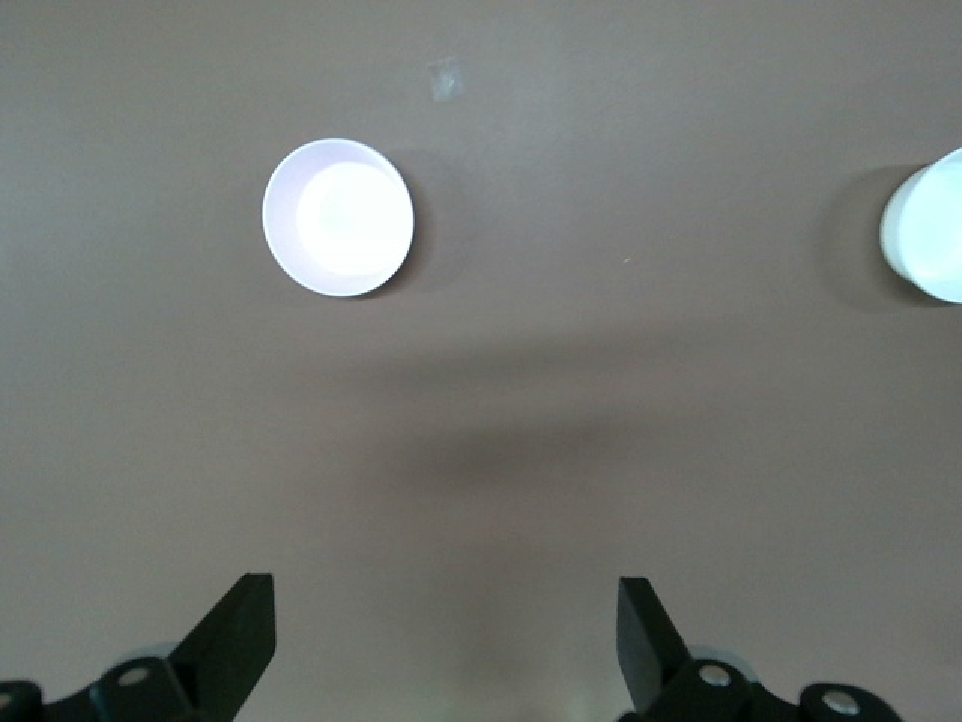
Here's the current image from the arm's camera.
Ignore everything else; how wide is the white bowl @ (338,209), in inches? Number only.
4.7
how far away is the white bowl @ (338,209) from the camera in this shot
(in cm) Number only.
49.0
